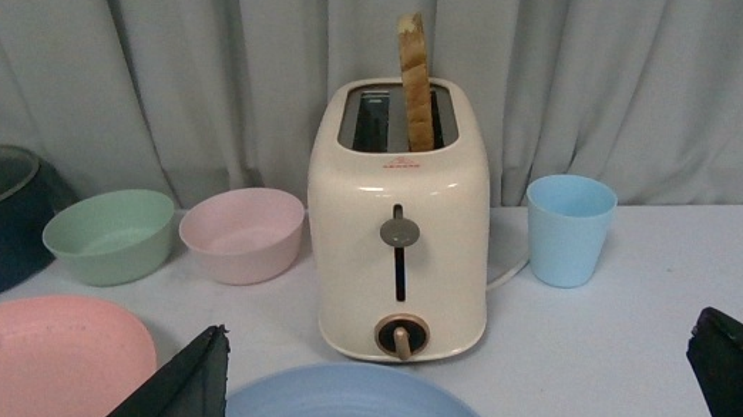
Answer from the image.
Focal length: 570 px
The alignment correction needed for the pink plate seen at (30, 372) in the gripper frame is 28.2 cm to the left and 25.6 cm down.
The camera's distance to the pink plate seen at (30, 372) comes out to 42.6 cm.
